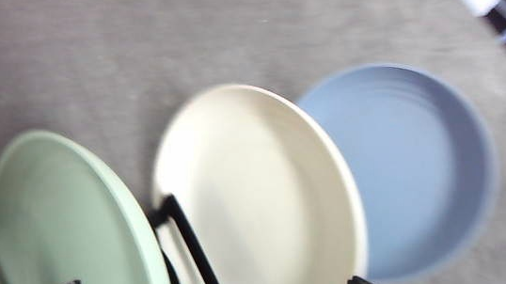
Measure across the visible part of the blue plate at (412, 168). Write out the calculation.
True size ≈ 18.1 cm
Opposite edges: (371, 66), (447, 256)
Apparent size = sqrt((447 - 371)^2 + (256 - 66)^2) = 205 px
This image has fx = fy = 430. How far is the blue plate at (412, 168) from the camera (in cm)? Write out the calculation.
Depth = focal length * true size / apparent size = 430 * 18.1 / 205 = 38.0 cm
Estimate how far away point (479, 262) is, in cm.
53.2
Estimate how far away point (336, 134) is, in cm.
42.7
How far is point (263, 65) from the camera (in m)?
0.562
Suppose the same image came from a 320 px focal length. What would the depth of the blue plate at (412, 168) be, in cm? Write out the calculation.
Depth = focal length * true size / apparent size = 320 * 18.1 / 205 = 28.3 cm
